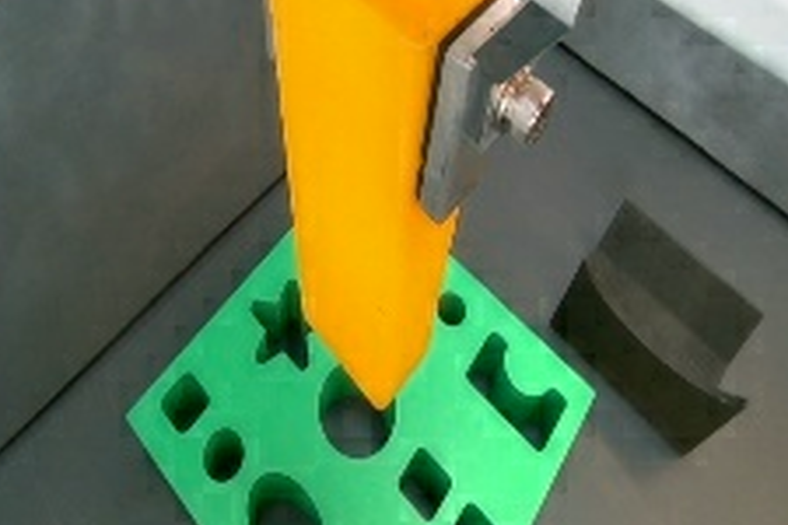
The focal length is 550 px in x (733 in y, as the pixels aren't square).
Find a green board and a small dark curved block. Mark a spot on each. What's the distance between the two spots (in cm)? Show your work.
Green board: pixel (499, 495), depth ≈ 34.9 cm
Small dark curved block: pixel (656, 320), depth ≈ 45.9 cm
Offset across the image ≈ 18.0 cm
Depth offset = 45.9 - 34.9 = 11.0 cm
Straight-line distance = sqrt(offset across the image^2 + depth offset^2) = sqrt(18.0^2 + 11.0^2) = 21.1 cm
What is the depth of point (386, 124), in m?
0.132
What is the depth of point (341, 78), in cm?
13.7
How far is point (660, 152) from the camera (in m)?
0.549
